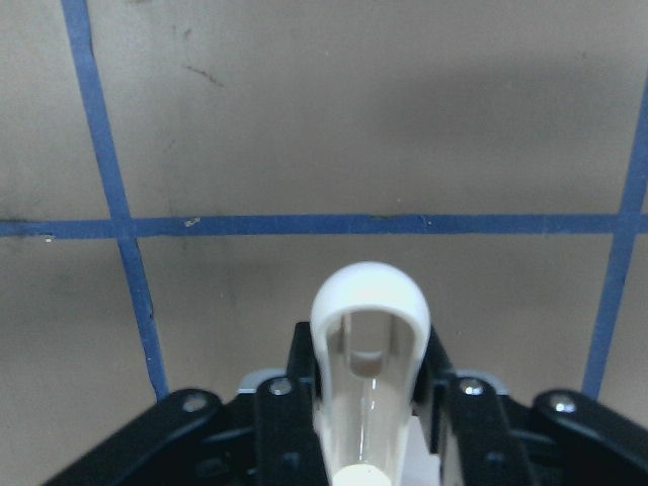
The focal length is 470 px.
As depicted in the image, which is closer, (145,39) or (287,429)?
(287,429)

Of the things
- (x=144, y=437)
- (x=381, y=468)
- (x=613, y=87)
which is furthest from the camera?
(x=613, y=87)

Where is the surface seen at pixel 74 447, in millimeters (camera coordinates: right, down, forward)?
(-154, 124, 282)

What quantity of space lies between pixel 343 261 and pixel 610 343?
14.2cm

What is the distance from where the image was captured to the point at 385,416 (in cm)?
15.2

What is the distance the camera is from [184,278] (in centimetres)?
24.1

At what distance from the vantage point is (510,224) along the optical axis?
22.0 centimetres

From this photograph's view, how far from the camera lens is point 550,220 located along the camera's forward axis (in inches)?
8.60

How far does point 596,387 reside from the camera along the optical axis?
24.7 centimetres

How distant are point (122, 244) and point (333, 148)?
11.8 centimetres

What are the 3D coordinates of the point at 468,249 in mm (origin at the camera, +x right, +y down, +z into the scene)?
(67, 4, 226)

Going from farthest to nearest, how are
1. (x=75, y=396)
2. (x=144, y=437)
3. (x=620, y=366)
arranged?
(x=75, y=396) → (x=620, y=366) → (x=144, y=437)

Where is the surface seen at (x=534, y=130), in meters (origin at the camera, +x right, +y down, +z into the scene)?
(0.090, -0.049, 0.205)

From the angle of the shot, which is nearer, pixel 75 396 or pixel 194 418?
pixel 194 418

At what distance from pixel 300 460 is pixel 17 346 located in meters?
0.25

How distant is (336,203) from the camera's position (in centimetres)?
22.2

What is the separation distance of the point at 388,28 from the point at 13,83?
171 millimetres

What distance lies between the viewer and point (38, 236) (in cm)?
23.8

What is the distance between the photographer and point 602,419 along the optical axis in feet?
0.32

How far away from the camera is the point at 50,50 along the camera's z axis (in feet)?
0.68

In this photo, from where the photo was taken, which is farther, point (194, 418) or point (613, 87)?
point (613, 87)

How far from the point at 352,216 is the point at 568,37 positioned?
0.12 meters

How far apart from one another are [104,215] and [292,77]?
0.377 feet
